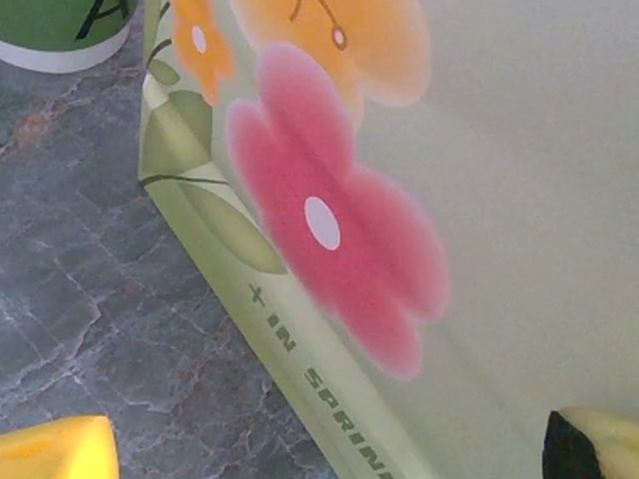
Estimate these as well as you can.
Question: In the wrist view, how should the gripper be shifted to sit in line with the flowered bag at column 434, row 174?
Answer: 0.6 inches to the right / 1.2 inches up

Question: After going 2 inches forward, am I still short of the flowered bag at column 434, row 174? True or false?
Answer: false

